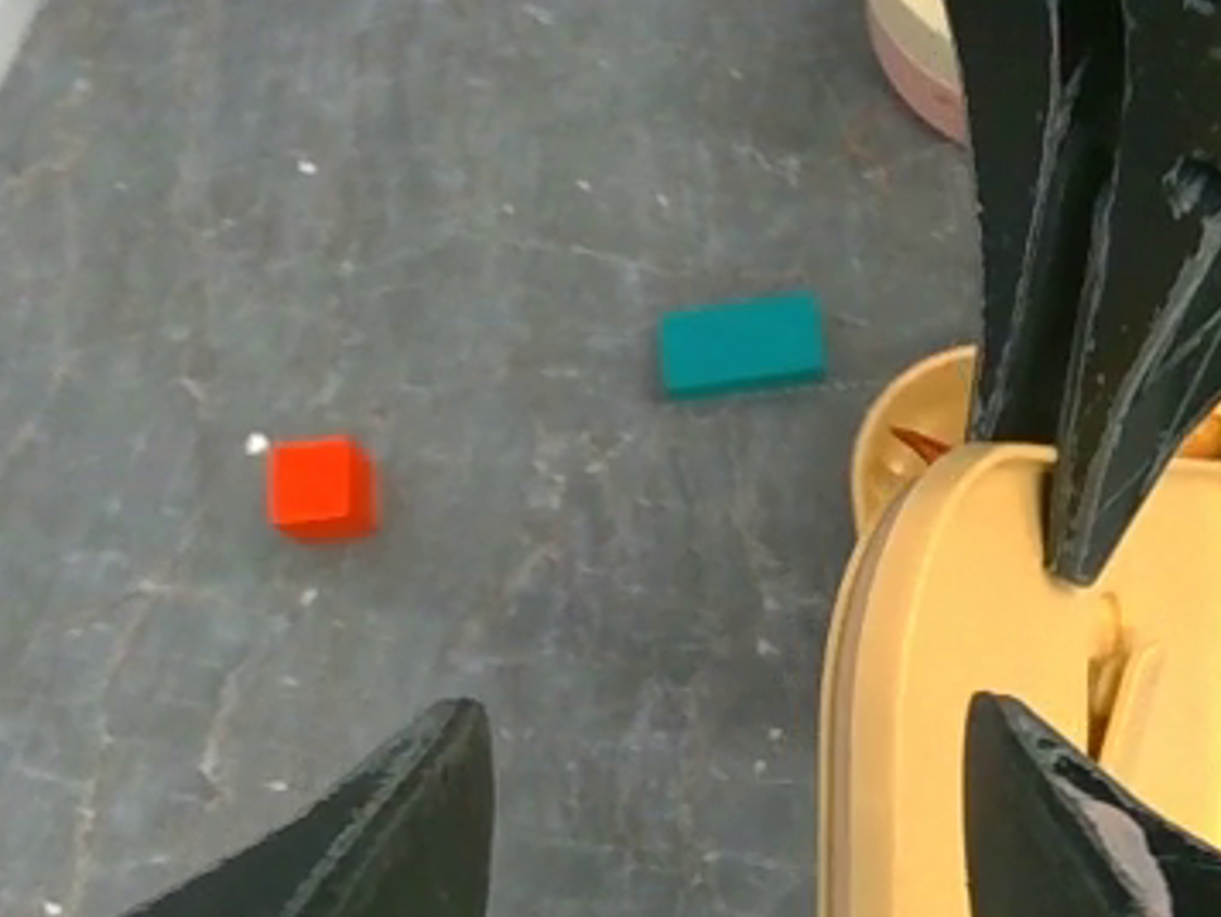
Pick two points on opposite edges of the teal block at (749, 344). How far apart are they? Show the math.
Physical size ≈ 5.0 cm
Edges: (662, 356), (822, 335)
Size in pixels = √((822 − 662)² + (356 − 335)²) = 161 px
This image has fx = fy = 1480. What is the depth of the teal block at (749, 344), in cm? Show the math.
Distance = focal length × physical size / size in pixels = 1480 × 5.0 / 161 = 46.0 cm
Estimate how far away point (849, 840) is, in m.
0.189
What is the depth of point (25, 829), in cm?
46.1
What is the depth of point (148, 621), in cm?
47.3
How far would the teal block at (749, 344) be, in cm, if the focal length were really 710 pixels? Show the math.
Distance = focal length × physical size / size in pixels = 710 × 5.0 / 161 = 22.0 cm
